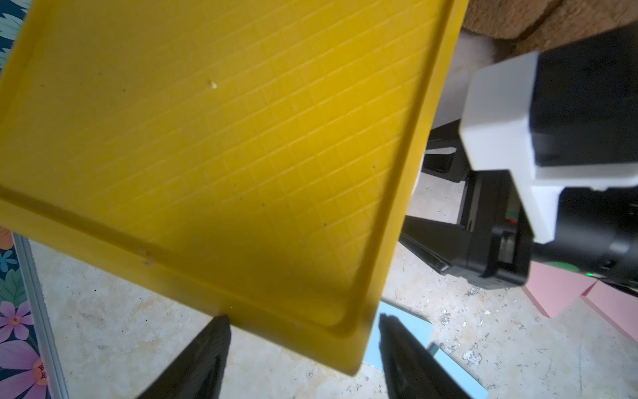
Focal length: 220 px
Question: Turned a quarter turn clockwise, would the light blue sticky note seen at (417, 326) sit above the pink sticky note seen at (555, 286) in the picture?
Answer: yes

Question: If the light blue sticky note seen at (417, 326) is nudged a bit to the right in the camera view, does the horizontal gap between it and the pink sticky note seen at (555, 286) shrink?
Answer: yes

